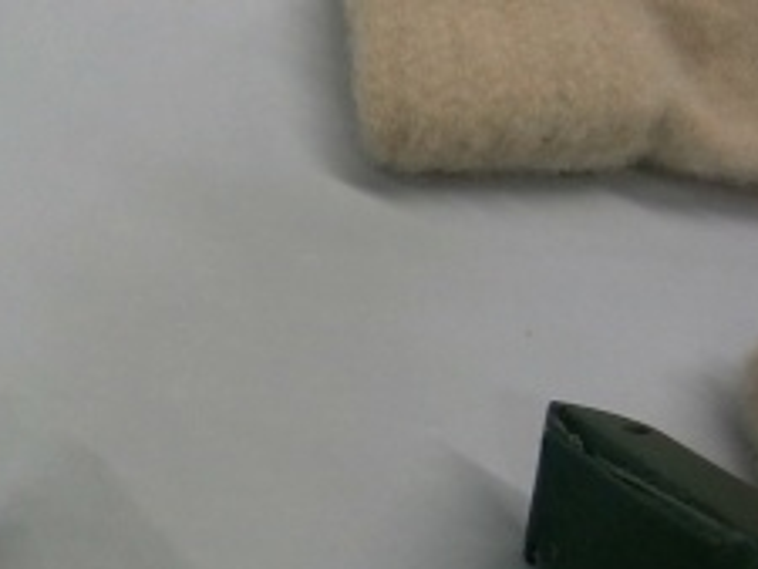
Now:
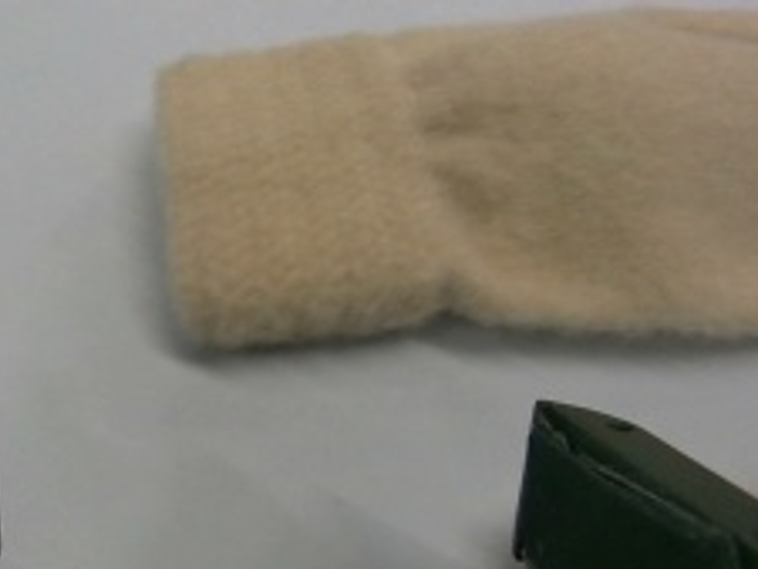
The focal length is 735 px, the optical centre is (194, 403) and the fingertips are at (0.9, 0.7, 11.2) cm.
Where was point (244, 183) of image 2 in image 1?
[444, 2]
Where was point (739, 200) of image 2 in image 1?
out of view
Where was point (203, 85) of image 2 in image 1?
out of view
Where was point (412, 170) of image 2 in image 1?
[626, 2]
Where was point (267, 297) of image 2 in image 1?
[470, 109]
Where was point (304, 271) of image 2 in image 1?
[512, 85]
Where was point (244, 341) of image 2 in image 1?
[431, 163]
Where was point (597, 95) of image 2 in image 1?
out of view
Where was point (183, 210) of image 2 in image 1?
[377, 21]
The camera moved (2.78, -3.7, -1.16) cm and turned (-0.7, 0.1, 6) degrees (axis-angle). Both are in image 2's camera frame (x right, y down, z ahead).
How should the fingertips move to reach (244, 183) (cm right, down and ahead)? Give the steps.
Match in image 1: (444, 2)
Lens distortion: small
Corrected for the turn = (444, 2) rotated by (0.7, -0.1, -6) degrees = (400, -34)
Shift in y = -34 - 183 = -217 px
Pixels from centre = -34 - 403 = -437 px
Depth = (focal length * move down - pixels from centre * move ahead) / shift = (735 * (-3.7) - (-437) * (-1.16)) / (-217) = (-2719.5 - 506.92) / (-217) = -3226.42 / (-217) = 14.9 cm
Right of the camera = (x - centre x) * depth / focal length = (244 - 194) * 14.9 / 735 = 1.0 cm
Down from the camera = (y - centre y) * depth / focal length = (183 - 403) * 14.9 / 735 = -4.5 cm
From the fingertips = (right, down, depth) - fingertips = (1.0, -4.5, 14.9) - (0.9, 0.7, 11.2) = (0.1, -5.2, 3.7) cm
Is that point where the fingertips would close? no
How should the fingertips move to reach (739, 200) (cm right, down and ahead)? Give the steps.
Match in image 1: out of view, so can't triangulate
Estimated depth ≈ 13.8 cm
Right of the camera ≈ 10.4 cm
Down from the camera ≈ -3.9 cm
From the fingertips = (right, down, depth) - fingertips = (10.4, -3.9, 13.8) - (0.9, 0.7, 11.2) = (9.5, -4.6, 2.6) cm
Is that point where the fingertips would close? no
